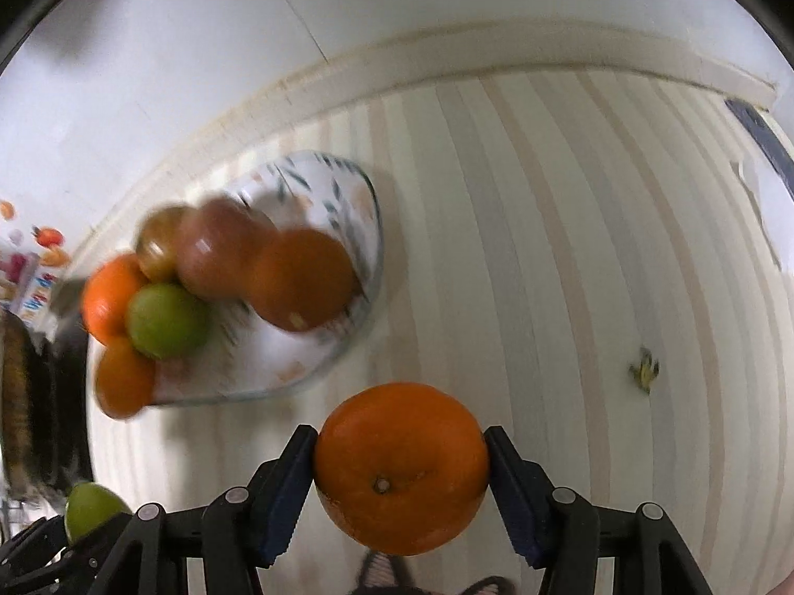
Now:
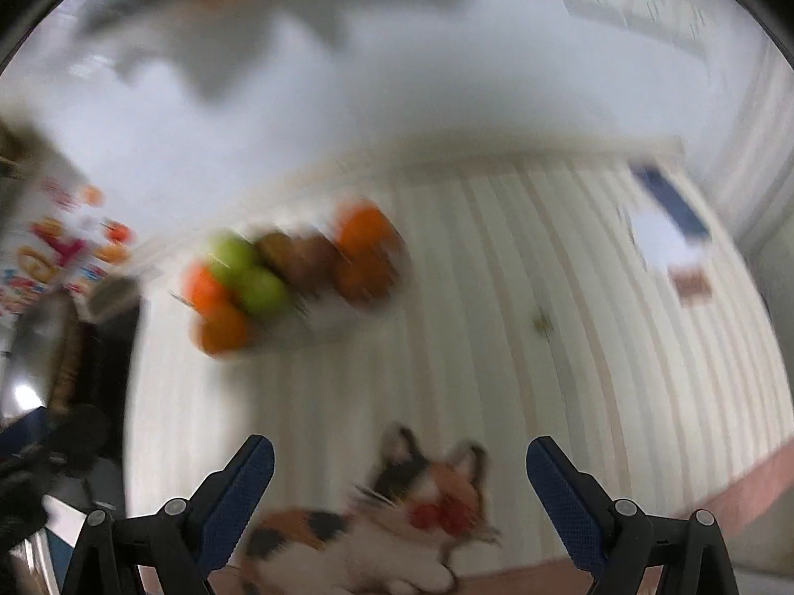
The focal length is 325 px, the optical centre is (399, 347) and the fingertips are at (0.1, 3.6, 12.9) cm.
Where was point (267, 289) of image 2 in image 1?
[165, 321]
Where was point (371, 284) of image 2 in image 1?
[305, 305]
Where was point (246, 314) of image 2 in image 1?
[147, 359]
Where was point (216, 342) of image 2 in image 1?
[116, 402]
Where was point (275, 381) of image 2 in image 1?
[209, 448]
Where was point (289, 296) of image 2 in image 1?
[209, 319]
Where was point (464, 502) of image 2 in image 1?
out of view
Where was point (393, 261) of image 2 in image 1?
[366, 248]
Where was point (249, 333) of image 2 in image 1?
[155, 385]
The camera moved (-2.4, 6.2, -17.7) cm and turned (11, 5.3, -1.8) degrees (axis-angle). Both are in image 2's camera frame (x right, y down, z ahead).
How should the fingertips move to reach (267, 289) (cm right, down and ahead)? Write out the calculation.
Same point in image 1: (165, 321)
Lens distortion: too large to triangulate
Depth ~ 31.8 cm
Right of the camera ~ -13.9 cm
Down from the camera ~ -6.1 cm
From the fingertips = (right, down, depth) - fingertips = (-13.9, -6.1, 31.8) - (0.1, 3.6, 12.9) = (-14.0, -9.7, 18.9) cm
Between the fingers? no
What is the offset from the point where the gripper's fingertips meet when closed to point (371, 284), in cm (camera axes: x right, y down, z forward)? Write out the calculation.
Same point in image 1: (305, 305)
Lens distortion: small
Without the rotation = (305, 305) rotated by (-11, -5.3, 1.8) degrees = (273, 364)
Shift in x = 273 - 371 = -98 px
Pixels from centre = 273 - 399 = -126 px
Depth = (focal length * move right - pixels from centre * move ahead) / shift = (325 * (-2.4) - (-126) * (-17.7)) / (-98) = (-780 - 2230.2) / (-98) = -3010.2 / (-98) = 30.7 cm
Right of the camera ~ -2.8 cm
Down from the camera ~ -6.0 cm
From the fingertips = (right, down, depth) - fingertips = (-2.8, -6.0, 30.7) - (0.1, 3.6, 12.9) = (-2.9, -9.6, 17.8) cm
Between the fingers? no
